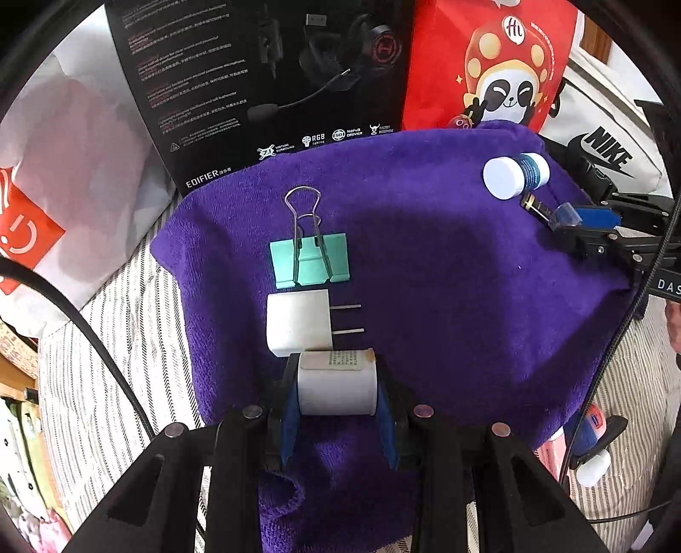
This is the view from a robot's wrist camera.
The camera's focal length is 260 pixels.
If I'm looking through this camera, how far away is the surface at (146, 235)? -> 17.6 cm
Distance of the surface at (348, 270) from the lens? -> 14.3 cm
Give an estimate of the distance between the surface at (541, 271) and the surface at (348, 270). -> 14.6 cm
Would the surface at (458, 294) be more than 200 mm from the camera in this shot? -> no
